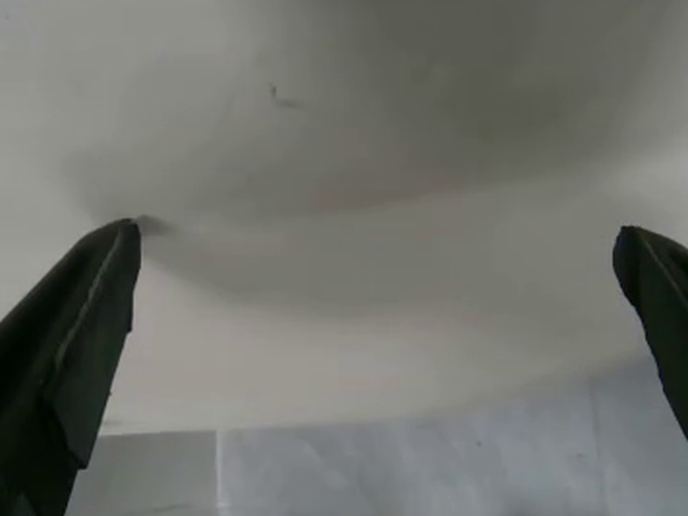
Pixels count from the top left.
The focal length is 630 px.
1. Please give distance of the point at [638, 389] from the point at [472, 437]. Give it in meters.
0.19
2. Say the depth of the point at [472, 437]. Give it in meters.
0.74
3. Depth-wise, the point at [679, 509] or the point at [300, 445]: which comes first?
point at [679, 509]
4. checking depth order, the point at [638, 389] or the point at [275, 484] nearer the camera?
point at [638, 389]
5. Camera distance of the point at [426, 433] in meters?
0.78
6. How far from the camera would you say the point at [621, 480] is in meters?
0.64
